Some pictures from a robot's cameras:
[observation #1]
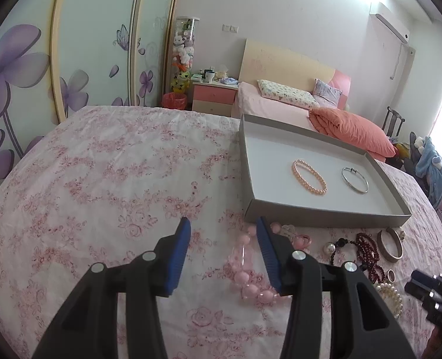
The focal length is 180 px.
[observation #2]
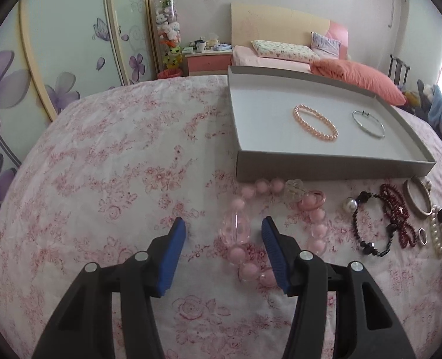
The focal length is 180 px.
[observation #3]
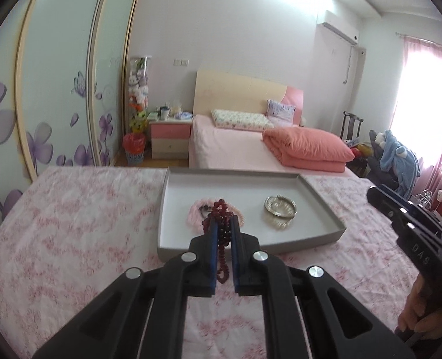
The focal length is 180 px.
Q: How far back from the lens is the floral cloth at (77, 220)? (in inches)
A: I'd say 9.6 inches.
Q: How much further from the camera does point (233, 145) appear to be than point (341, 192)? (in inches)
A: By about 38.7 inches.
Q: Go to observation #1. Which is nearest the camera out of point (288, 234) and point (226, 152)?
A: Looks like point (288, 234).
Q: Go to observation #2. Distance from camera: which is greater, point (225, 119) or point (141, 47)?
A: Looks like point (141, 47).
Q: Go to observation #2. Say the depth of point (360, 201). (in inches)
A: Roughly 5.2 inches.
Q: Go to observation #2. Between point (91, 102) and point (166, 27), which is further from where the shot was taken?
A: It would be point (166, 27).
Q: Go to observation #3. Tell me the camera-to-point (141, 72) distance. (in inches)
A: Somewhere near 62.4 inches.
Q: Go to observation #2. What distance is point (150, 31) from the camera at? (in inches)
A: Point (150, 31) sits about 53.9 inches away.
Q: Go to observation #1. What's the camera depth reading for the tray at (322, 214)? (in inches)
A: The tray at (322, 214) sits about 6.6 inches away.
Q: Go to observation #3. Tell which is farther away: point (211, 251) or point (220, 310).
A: Point (220, 310) is deeper.
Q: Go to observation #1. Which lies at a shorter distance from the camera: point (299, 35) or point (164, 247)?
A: It's point (164, 247).
